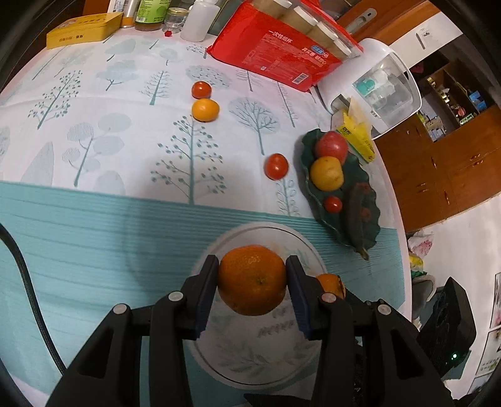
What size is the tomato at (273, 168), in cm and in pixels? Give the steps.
True size ≈ 3.5 cm
Edge pixels: (266, 176), (285, 157)
Apparent size = √((285 - 266)² + (176 - 157)²) = 27 px
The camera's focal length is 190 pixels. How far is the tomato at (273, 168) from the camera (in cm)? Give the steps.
Depth = focal length × true size / apparent size = 190 × 3.5 / 27 = 24.6 cm
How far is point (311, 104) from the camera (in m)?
0.43
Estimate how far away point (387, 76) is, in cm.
37.8
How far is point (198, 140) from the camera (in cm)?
21.9
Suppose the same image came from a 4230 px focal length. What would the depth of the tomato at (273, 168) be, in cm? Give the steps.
Depth = focal length × true size / apparent size = 4230 × 3.5 / 27 = 548.3 cm
